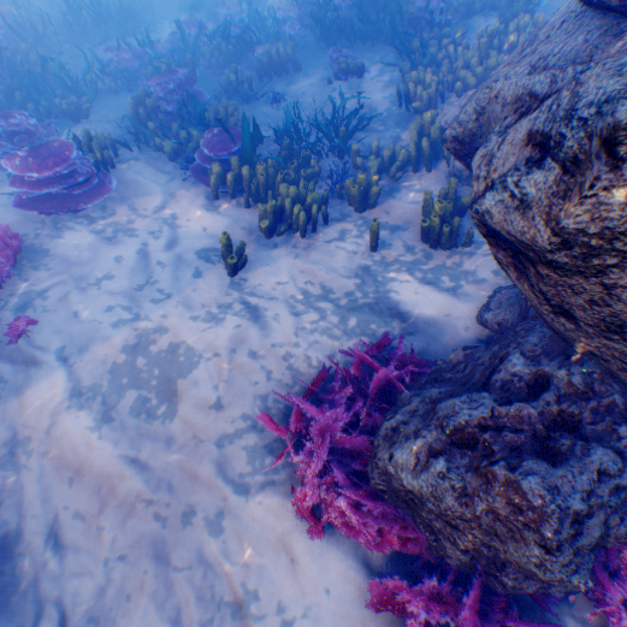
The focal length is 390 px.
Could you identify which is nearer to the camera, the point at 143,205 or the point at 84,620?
the point at 84,620

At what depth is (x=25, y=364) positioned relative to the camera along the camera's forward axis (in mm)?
4662

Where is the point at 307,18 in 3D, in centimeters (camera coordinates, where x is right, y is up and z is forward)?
(-18, 843, 1050)

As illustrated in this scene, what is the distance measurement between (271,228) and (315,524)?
415 centimetres

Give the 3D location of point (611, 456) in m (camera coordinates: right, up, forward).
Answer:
(1.99, -0.94, 2.70)

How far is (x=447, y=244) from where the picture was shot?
5.70m

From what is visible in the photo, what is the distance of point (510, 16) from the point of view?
847 centimetres

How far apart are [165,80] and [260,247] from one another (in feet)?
16.1

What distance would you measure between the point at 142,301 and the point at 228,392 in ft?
6.29

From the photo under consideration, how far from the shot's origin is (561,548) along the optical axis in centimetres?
256

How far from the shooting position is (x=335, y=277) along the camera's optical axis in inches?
224

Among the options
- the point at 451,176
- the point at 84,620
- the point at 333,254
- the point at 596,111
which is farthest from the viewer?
the point at 451,176

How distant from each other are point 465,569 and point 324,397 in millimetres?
1869

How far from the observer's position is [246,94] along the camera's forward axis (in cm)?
918

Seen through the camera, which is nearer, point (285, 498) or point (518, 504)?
point (518, 504)

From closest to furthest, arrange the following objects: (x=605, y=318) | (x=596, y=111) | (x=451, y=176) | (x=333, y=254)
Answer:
(x=596, y=111) → (x=605, y=318) → (x=333, y=254) → (x=451, y=176)

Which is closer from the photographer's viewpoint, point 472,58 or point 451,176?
point 451,176

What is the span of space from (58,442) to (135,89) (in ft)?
32.8

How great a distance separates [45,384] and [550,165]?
548cm

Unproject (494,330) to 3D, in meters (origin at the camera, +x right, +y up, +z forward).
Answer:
(2.18, -0.19, 4.76)

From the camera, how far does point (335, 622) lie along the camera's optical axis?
349 centimetres

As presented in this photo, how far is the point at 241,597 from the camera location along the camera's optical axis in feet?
11.9

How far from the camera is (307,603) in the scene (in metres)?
3.57
